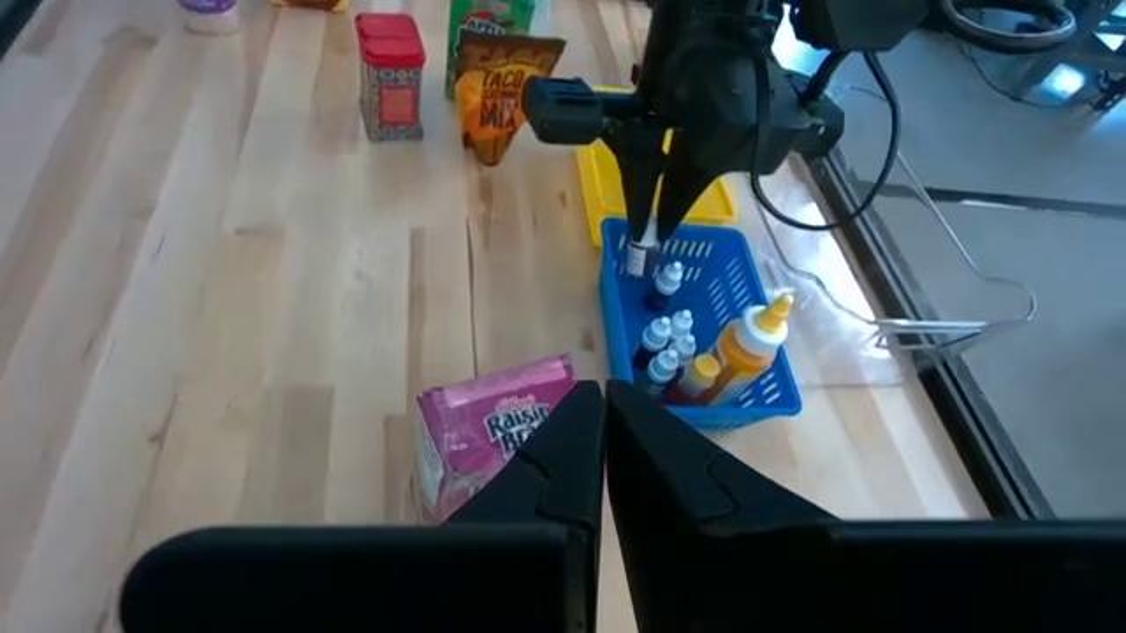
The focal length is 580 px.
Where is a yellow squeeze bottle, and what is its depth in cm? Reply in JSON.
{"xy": [752, 336], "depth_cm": 32.7}
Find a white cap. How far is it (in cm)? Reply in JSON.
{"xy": [665, 361], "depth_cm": 36.7}
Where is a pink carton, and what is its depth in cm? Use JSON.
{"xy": [482, 414], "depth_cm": 23.3}
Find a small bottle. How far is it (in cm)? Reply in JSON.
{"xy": [671, 275], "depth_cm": 41.3}
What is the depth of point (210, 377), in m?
0.34
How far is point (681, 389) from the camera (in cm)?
36.5
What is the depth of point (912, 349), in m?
0.47
